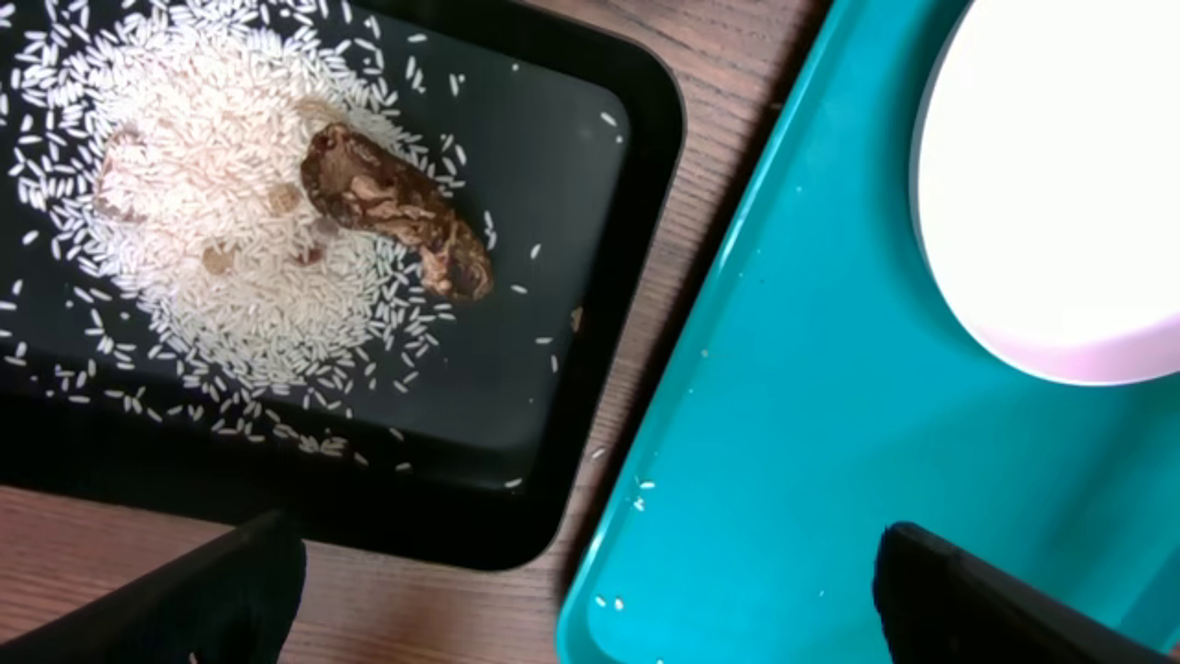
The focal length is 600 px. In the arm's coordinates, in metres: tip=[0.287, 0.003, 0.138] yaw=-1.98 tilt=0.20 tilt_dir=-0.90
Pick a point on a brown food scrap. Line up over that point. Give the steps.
Brown food scrap: at (399, 203)
Where the gripper would land: (554, 319)
Offset right in the picture: about -0.049 m
Offset up in the picture: about 0.045 m
Picture right, in the arm's axes = (cos(yaw), sin(yaw)) = (cos(-1.98), sin(-1.98)) = (-0.398, -0.917)
Picture up, in the arm's axes = (-sin(yaw), cos(yaw)) = (0.917, -0.398)
Move = offset right * picture right + offset up * picture up = -0.049 * (-0.398, -0.917) + 0.045 * (0.917, -0.398) = (0.061, 0.027) m
Goal = tip + move = (0.287, 0.003) + (0.061, 0.027) = (0.348, 0.030) m
Distance to move = sqrt(0.061^2 + 0.027^2) = 0.067 m
Lined up before moving (within 0.02 m)? 0.067 >= 0.02, so no
